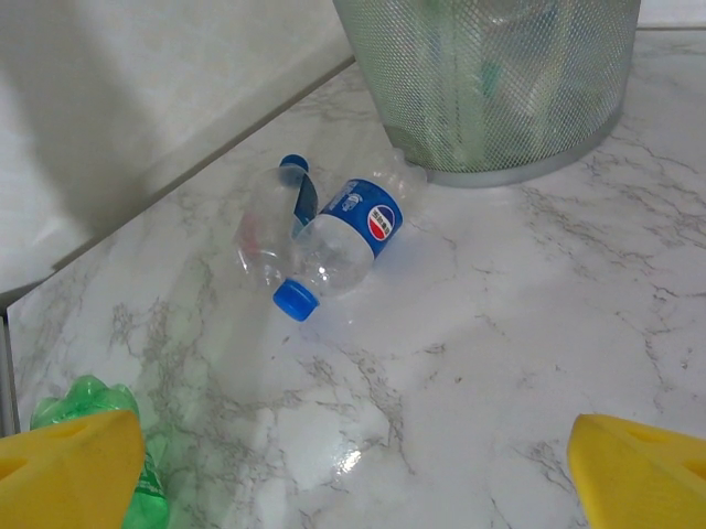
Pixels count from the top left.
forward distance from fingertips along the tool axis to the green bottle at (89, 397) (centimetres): 15
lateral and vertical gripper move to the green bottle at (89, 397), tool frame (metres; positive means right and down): -0.17, 0.12
